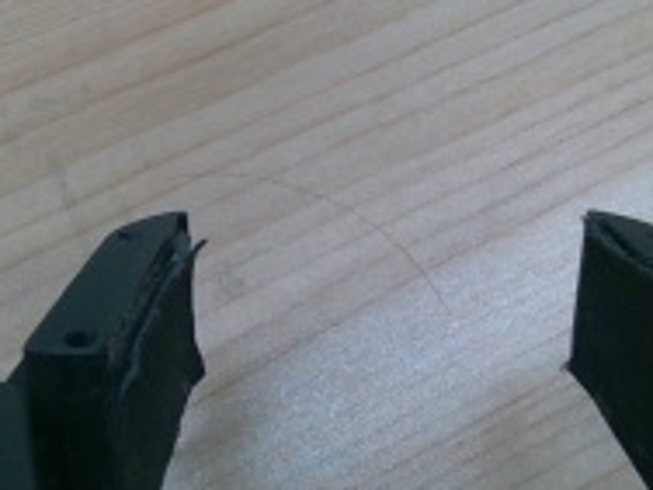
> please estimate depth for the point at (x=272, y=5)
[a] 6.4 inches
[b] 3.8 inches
[a] 6.4 inches
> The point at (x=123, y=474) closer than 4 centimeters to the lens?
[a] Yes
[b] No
[b] No
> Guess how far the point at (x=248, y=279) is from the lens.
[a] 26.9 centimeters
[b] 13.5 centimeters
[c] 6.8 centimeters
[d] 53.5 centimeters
[b] 13.5 centimeters
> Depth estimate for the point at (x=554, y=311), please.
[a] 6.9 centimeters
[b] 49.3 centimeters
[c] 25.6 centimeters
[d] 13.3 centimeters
[d] 13.3 centimeters
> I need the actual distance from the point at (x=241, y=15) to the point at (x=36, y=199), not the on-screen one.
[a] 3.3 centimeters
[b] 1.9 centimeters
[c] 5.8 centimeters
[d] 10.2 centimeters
[c] 5.8 centimeters
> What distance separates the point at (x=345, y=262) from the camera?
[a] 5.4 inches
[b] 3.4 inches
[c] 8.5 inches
[a] 5.4 inches
